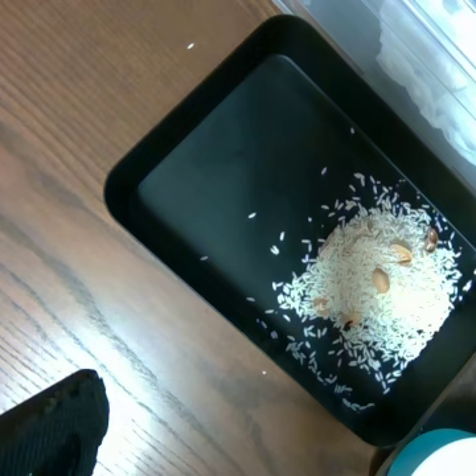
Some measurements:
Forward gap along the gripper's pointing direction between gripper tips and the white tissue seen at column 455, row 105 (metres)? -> About 0.251m.
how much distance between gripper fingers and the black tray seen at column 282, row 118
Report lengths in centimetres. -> approx 26.8cm
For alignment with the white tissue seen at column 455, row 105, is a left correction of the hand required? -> no
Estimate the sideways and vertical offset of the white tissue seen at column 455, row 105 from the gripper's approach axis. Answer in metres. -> Right 0.120m, then up 0.023m.
